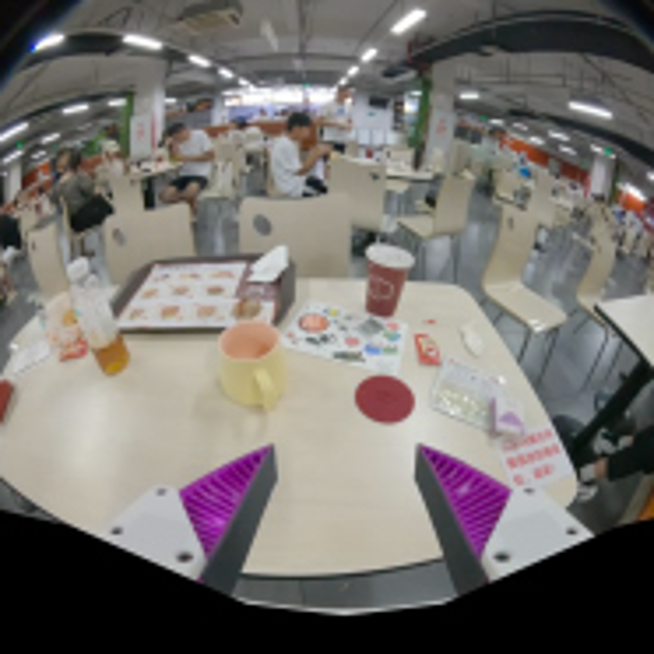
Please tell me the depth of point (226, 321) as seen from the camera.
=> 55.7 cm.
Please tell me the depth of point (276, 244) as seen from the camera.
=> 90.6 cm.
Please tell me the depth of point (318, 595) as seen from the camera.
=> 70.9 cm.
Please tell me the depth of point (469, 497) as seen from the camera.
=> 9.4 cm.
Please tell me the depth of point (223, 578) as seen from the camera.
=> 6.5 cm.
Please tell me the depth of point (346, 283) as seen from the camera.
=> 70.2 cm.
